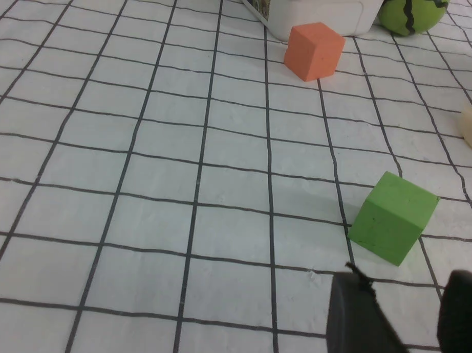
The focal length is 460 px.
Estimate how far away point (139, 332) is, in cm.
22.9
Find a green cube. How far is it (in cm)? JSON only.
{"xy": [400, 205], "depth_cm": 27.1}
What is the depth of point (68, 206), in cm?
28.1
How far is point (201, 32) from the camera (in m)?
0.476
